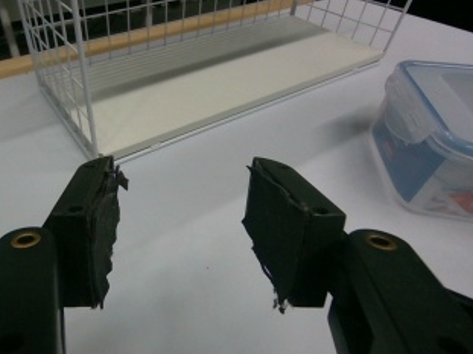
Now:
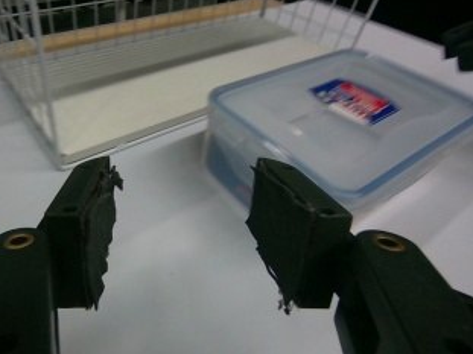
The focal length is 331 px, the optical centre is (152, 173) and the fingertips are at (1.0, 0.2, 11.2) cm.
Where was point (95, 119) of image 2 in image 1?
[129, 120]
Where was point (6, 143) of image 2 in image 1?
[46, 145]
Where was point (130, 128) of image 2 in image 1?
[163, 128]
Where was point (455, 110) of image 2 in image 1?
out of view
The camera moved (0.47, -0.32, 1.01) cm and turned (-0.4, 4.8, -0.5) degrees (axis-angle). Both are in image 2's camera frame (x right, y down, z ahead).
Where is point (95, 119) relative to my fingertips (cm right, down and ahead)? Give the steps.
In image 1: (129, 120)
Lens distortion: small
Without the rotation = (129, 120) rotated by (0.4, -4.8, 0.5) degrees = (101, 117)
Shift in x = 101 - 95 = 6 px, too small to triangulate
Depth ≈ 29.8 cm
Right of the camera = (x - centre x) × depth / focal length = (95 - 152) × 29.8 / 331 = -5.1 cm
Down from the camera = (y - centre y) × depth / focal length = (119 - 173) × 29.8 / 331 = -4.9 cm
Offset = (right, down, depth) - fingertips = (-5.1, -4.9, 29.8) - (1.0, 0.2, 11.2) = (-6.1, -5.1, 18.6) cm
Between the fingers? no
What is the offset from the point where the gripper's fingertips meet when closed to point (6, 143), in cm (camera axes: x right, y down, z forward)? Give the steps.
In image 1: (46, 145)
Lens distortion: small
Without the rotation = (46, 145) rotated by (0.4, -4.8, 0.5) degrees = (15, 141)
Shift in x = 15 - 6 = 9 px, too small to triangulate
Depth ≈ 28.7 cm
Right of the camera = (x - centre x) × depth / focal length = (6 - 152) × 28.7 / 331 = -12.7 cm
Down from the camera = (y - centre y) × depth / focal length = (143 - 173) × 28.7 / 331 = -2.6 cm
Offset = (right, down, depth) - fingertips = (-12.7, -2.6, 28.7) - (1.0, 0.2, 11.2) = (-13.7, -2.8, 17.5) cm
Between the fingers? no
